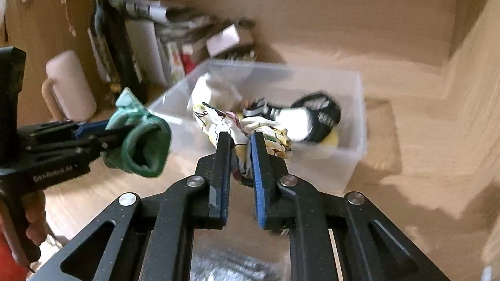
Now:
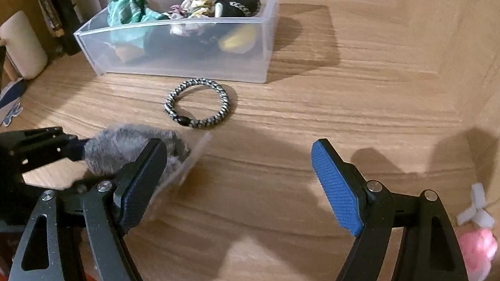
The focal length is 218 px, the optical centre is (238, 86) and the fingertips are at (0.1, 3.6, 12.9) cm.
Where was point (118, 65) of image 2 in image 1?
[188, 150]
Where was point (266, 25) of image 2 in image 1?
[358, 156]
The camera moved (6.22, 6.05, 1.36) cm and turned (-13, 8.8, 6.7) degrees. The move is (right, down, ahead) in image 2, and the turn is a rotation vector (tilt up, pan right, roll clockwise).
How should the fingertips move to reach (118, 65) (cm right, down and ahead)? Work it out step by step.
Same point in image 1: (188, 150)
Lens distortion: too large to triangulate
Depth by eye ~ 26.5 cm
Right of the camera ~ -16.4 cm
Down from the camera ~ -2.8 cm
From the fingertips = (right, down, depth) - fingertips = (-16.4, -2.8, 26.5) - (0.1, 3.6, 12.9) = (-16.5, -6.4, 13.6) cm
Between the fingers? no
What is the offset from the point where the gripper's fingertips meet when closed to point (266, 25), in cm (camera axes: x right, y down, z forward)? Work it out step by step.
Same point in image 1: (358, 156)
Lens distortion: too large to triangulate
Depth by eye ~ 17.5 cm
Right of the camera ~ 2.4 cm
Down from the camera ~ -5.1 cm
From the fingertips = (right, down, depth) - fingertips = (2.4, -5.1, 17.5) - (0.1, 3.6, 12.9) = (2.3, -8.7, 4.6) cm
Between the fingers? no
